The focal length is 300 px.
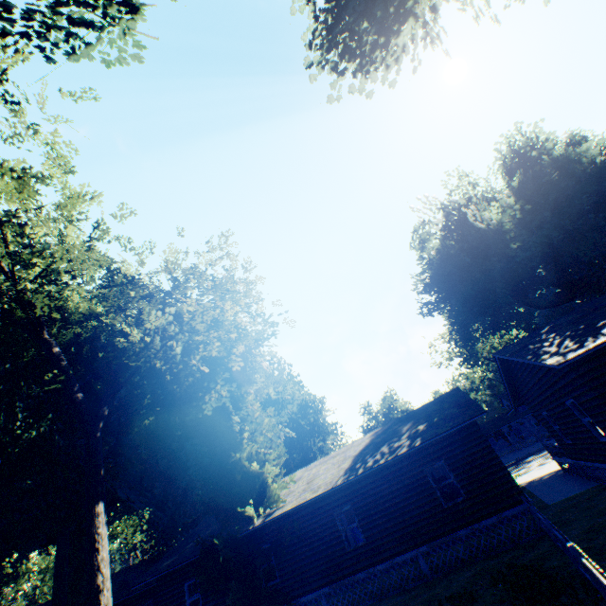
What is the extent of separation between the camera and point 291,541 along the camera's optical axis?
609 inches

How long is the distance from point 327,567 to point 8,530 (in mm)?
14835

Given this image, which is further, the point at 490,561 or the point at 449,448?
the point at 449,448

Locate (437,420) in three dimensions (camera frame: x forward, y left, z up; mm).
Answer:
(14969, -6666, -5824)

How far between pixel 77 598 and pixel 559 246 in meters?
34.8

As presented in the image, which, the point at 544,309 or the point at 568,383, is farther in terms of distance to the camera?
the point at 544,309

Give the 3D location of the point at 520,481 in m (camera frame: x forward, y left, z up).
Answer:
(24.81, -17.80, -14.62)

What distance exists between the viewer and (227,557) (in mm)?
15516

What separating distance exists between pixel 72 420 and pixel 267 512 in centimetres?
1113

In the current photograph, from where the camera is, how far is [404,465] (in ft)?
47.6

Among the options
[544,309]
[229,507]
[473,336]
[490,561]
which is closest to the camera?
[490,561]

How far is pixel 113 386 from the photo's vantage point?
12906 millimetres

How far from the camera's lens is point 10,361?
15148 mm

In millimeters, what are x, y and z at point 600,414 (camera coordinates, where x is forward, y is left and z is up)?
(9922, -9751, -3643)

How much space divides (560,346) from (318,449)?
27.3m

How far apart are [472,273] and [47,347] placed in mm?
30758

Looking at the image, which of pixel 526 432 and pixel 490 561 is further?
pixel 526 432

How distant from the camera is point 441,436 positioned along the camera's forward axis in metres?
14.3

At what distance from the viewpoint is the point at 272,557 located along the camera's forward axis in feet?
51.1

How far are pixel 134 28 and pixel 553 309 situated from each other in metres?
82.3

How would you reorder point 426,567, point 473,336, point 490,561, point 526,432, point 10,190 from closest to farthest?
point 10,190, point 490,561, point 426,567, point 473,336, point 526,432

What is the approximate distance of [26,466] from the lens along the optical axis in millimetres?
13148

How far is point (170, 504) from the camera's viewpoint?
52.5 ft
